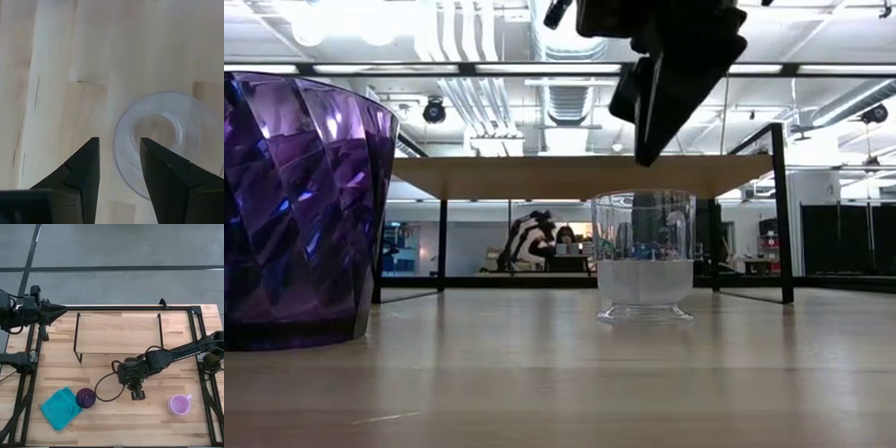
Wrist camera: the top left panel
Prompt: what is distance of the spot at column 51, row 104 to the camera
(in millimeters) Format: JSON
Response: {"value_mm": 223}

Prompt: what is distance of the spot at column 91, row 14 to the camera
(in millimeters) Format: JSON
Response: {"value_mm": 220}

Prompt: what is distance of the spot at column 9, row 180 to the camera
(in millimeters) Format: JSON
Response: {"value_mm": 227}

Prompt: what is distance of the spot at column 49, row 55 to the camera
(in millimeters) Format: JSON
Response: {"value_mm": 223}

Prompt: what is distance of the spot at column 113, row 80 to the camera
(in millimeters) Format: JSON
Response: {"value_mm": 217}

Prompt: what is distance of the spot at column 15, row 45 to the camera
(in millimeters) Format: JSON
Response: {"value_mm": 227}

